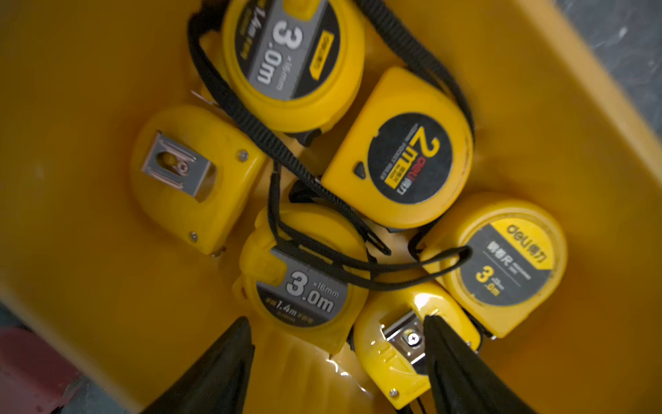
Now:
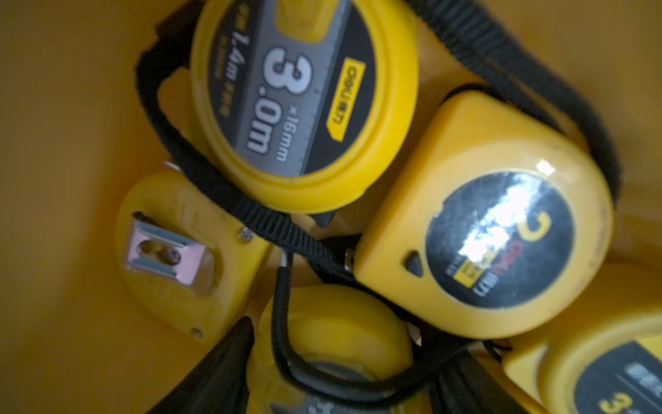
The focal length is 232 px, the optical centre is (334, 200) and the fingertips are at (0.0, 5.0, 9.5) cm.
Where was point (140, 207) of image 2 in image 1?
[160, 128]
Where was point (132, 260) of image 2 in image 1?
[149, 169]
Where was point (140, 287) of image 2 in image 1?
[147, 197]
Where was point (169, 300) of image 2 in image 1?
[172, 208]
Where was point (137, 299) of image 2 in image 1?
[141, 210]
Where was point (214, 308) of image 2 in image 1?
[211, 214]
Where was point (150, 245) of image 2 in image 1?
[164, 158]
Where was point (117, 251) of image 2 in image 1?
[131, 167]
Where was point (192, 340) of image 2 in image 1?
[187, 245]
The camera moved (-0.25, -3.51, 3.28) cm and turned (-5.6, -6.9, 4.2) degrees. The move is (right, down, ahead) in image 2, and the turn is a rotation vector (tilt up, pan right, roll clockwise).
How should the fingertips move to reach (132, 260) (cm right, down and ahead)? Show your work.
Same point in image 1: (149, 169)
Lens distortion: small
Corrected for the turn = (149, 169) rotated by (5.6, 6.9, -4.2) degrees = (186, 161)
Shift in y = 161 - 260 = -99 px
Pixels from centre = 161 - 200 = -39 px
Depth = (focal length * move down - pixels from centre * move ahead) / shift = (232 * (-3.51) - (-39) * 3.28) / (-99) = (-814.32 - (-127.92)) / (-99) = -686.4 / (-99) = 6.9 cm
Right of the camera = (x - centre x) * depth / focal length = (132 - 334) * 6.9 / 232 = -6.0 cm
Down from the camera = (y - centre y) * depth / focal length = (260 - 200) * 6.9 / 232 = 1.8 cm
From the fingertips = (right, down, depth) - fingertips = (-6.0, 1.8, 6.9) - (0.0, 5.0, 9.5) = (-6.0, -3.2, -2.6) cm
Between the fingers? no
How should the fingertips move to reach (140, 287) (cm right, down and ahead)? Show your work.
Same point in image 1: (147, 197)
Lens distortion: small
Corrected for the turn = (147, 197) rotated by (5.6, 6.9, -4.2) degrees = (188, 187)
Shift in y = 187 - 287 = -100 px
Pixels from centre = 187 - 200 = -13 px
Depth = (focal length * move down - pixels from centre * move ahead) / shift = (232 * (-3.51) - (-13) * 3.28) / (-100) = (-814.32 - (-42.64)) / (-100) = -771.68 / (-100) = 7.7 cm
Right of the camera ~ -6.5 cm
Down from the camera ~ 2.7 cm
From the fingertips = (right, down, depth) - fingertips = (-6.5, 2.7, 7.7) - (0.0, 5.0, 9.5) = (-6.5, -2.3, -1.8) cm
Between the fingers? no
